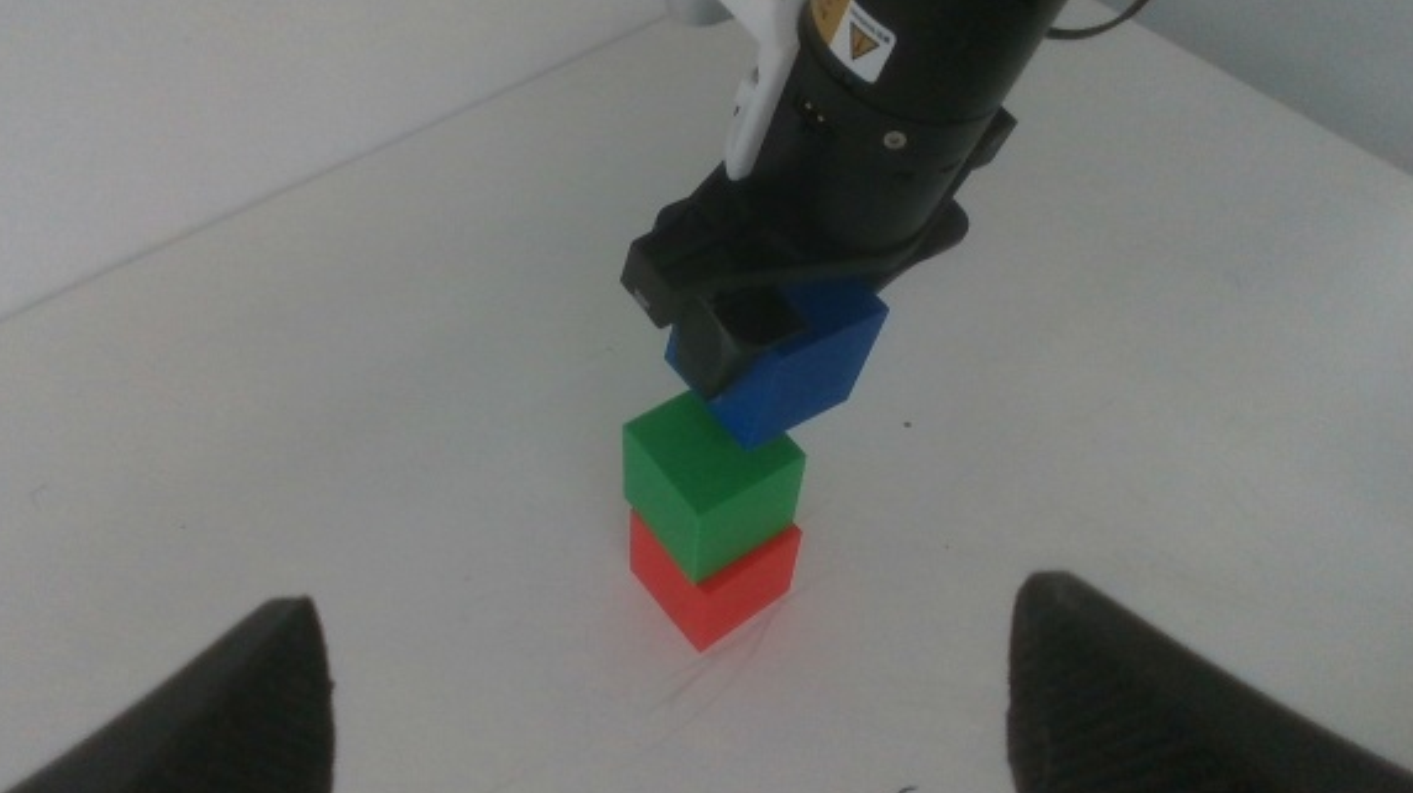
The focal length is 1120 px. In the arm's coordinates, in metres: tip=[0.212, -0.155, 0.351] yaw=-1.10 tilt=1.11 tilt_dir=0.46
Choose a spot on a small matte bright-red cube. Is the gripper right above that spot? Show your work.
Small matte bright-red cube: pixel (710, 606)
Going straight down, the gripper lands: below the image
Offset right in the image ~ 0.020 m
Offset up in the image ~ 0.175 m
Image right, in the arm's axes = (cos(yaw), sin(yaw)) = (cos(-1.10), sin(-1.10)) = (0.454, -0.891)
Image up, in the arm's axes = (-sin(yaw), cos(yaw)) = (0.891, 0.454)
Move = offset right * image right + offset up * image up = 0.020 * (0.454, -0.891) + 0.175 * (0.891, 0.454) = (0.165, 0.062) m
Target = tip + move = (0.212, -0.155) + (0.165, 0.062) = (0.377, -0.093) m
Distance to move = sqrt(0.165**2 + 0.062**2) = 0.176 m
Lined up (within 0.02 m)? 0.176 >= 0.02, so no
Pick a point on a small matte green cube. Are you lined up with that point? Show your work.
Small matte green cube: pixel (710, 490)
Going straight down, the gripper lands: below the image
Offset right in the image ~ 0.019 m
Offset up in the image ~ 0.180 m
Image right, in the arm's axes = (cos(yaw), sin(yaw)) = (cos(-1.10), sin(-1.10)) = (0.454, -0.891)
Image up, in the arm's axes = (-sin(yaw), cos(yaw)) = (0.891, 0.454)
Move = offset right * image right + offset up * image up = 0.019 * (0.454, -0.891) + 0.180 * (0.891, 0.454) = (0.169, 0.065) m
Target = tip + move = (0.212, -0.155) + (0.169, 0.065) = (0.381, -0.090) m
Distance to move = sqrt(0.169**2 + 0.065**2) = 0.181 m
Lined up (within 0.02 m)? 0.181 >= 0.02, so no
